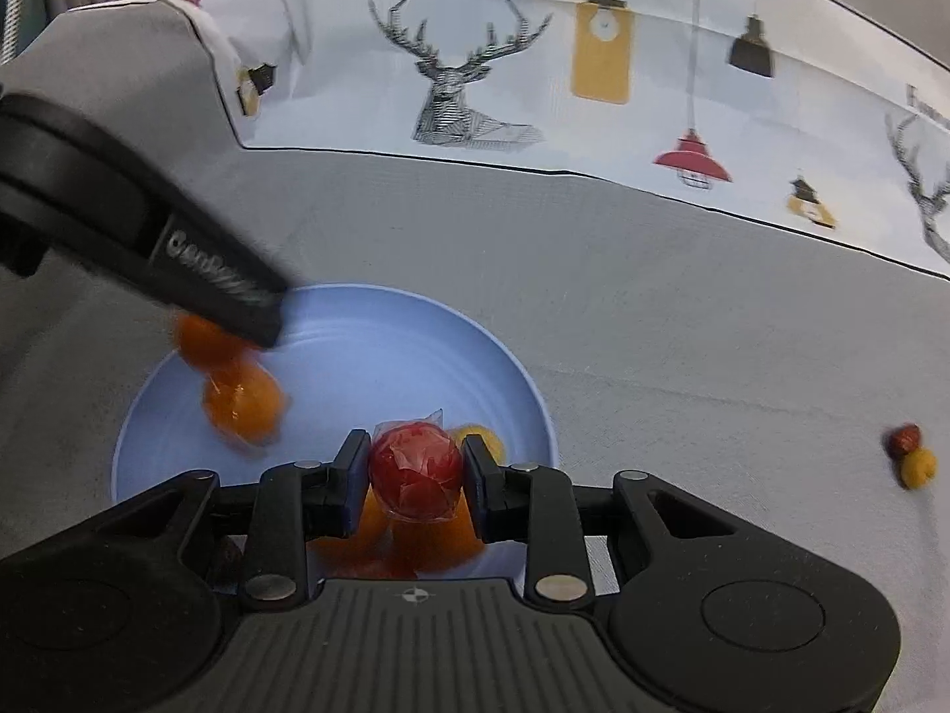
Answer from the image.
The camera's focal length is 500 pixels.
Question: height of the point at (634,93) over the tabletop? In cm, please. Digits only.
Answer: 5.0

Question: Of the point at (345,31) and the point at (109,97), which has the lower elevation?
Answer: point at (345,31)

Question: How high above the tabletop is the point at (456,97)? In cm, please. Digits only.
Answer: 2.6

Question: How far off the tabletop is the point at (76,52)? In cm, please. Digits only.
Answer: 15.7

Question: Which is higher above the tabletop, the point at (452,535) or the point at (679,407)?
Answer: point at (452,535)

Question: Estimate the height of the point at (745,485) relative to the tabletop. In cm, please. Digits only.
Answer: 0.0

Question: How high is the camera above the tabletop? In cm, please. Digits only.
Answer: 20.4

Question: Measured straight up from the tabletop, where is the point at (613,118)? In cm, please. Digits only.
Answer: 2.7

